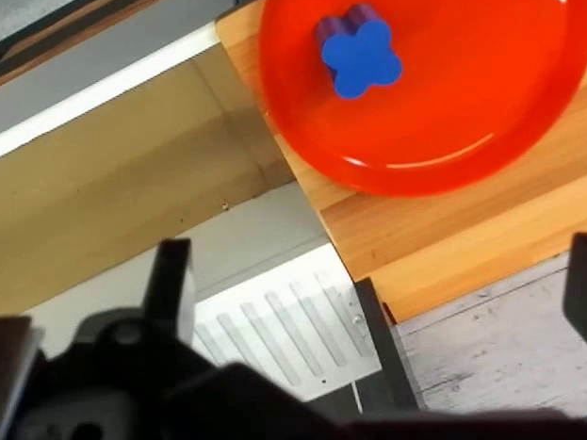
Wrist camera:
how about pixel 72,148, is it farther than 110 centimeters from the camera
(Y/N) N
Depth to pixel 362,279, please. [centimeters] 43.8
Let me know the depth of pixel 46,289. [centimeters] 56.5
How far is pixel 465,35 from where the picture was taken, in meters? 0.366
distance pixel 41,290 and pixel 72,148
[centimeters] 13.9
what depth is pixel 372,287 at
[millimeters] 431
